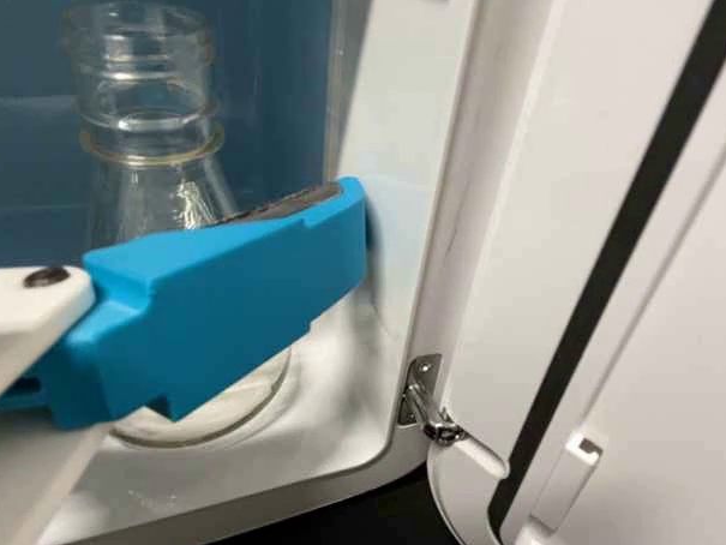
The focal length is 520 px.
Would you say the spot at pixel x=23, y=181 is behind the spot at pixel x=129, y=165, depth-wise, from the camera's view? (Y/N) Y
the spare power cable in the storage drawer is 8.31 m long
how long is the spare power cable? 8.31 m
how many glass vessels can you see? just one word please one
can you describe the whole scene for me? a clear glass flask stands inside a white cabinet with a dark blue back wall. the cabinet's white door is swung open on the right, with a metal hinge near the bottom. a bright blue gripper finger with a dark pad reaches in from the left, in front of the flask.
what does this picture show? a blue gripper finger in front of a clear glass flask inside a white cabinet with its door open.
